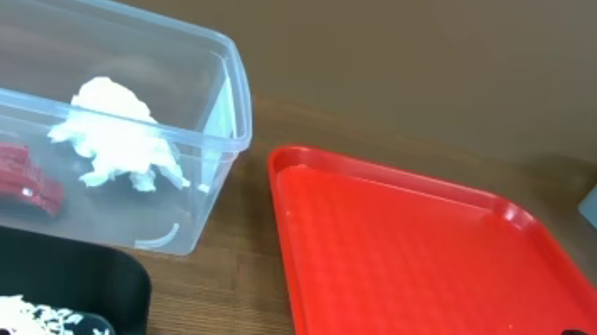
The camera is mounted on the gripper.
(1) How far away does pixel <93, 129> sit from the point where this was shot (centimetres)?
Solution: 28.9
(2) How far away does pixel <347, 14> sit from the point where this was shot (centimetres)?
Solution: 58.9
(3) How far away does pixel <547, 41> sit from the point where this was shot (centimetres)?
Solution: 64.1
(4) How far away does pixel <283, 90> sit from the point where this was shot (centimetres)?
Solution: 62.7
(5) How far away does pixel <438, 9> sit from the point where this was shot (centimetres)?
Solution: 60.0
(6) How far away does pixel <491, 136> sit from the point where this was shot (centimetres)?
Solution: 70.1
